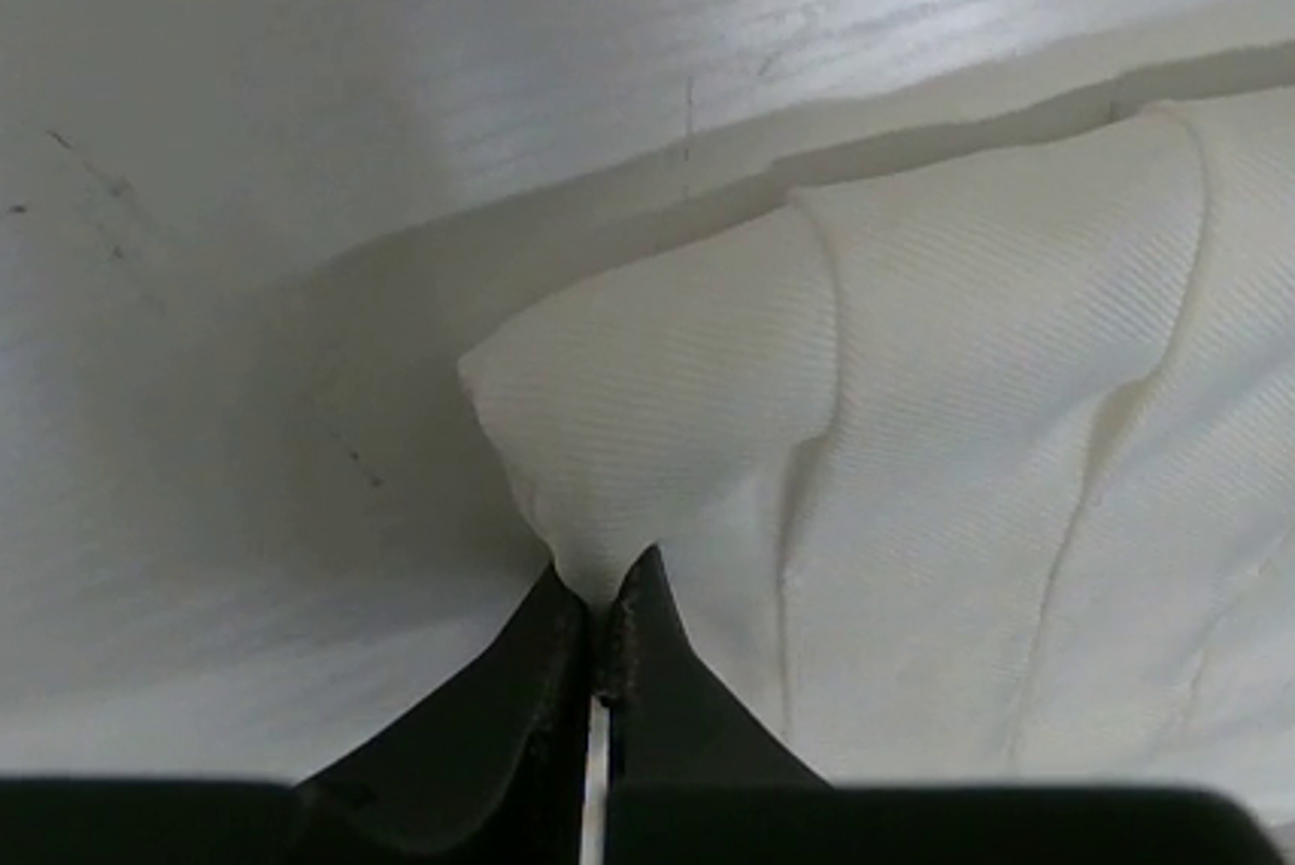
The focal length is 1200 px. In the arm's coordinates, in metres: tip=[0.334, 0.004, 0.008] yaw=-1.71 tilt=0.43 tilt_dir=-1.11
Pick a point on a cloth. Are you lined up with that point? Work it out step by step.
Cloth: pixel (1175, 444)
Going straight down, the gripper lands at: (603, 560)
Gap right in the picture ~ 0.075 m
Gap up in the picture ~ 0.007 m
Picture right, in the arm's axes = (cos(yaw), sin(yaw)) = (cos(-1.71), sin(-1.71)) = (-0.139, -0.990)
Picture up, in the arm's axes = (-sin(yaw), cos(yaw)) = (0.990, -0.139)
Move = gap right * picture right + gap up * picture up = 0.075 * (-0.139, -0.990) + 0.007 * (0.990, -0.139) = (-0.003, -0.075) m
Target = tip + move = (0.334, 0.004) + (-0.003, -0.075) = (0.331, -0.071) m
Distance to move = sqrt((-0.003)**2 + (-0.075)**2) = 0.075 m
Lined up (within 0.02 m)? 0.075 >= 0.02, so no
